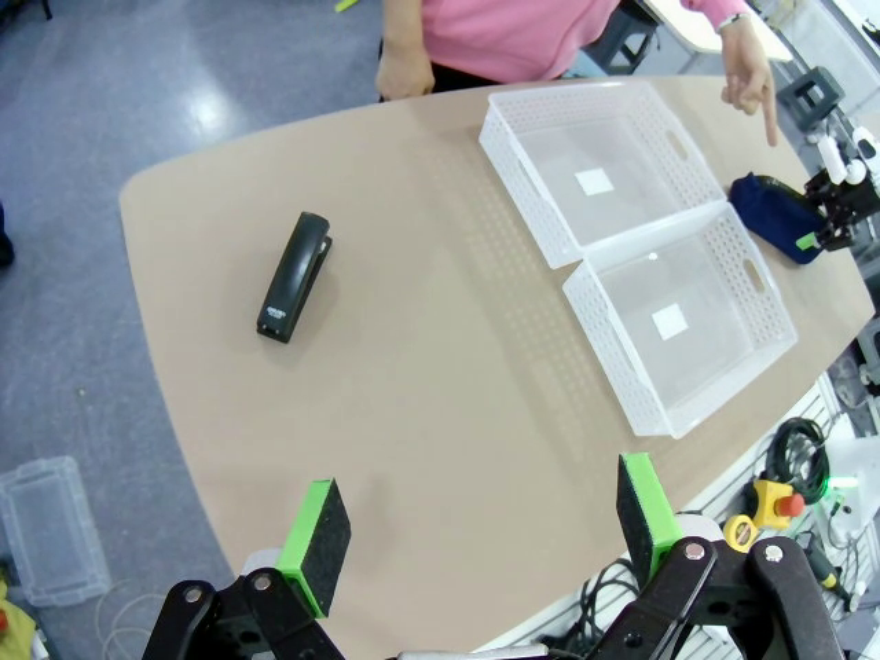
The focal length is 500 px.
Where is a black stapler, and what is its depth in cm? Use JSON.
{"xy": [310, 244], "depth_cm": 43.7}
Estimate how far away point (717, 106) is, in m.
0.79
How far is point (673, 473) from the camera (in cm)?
53.0
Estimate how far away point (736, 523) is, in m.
0.64
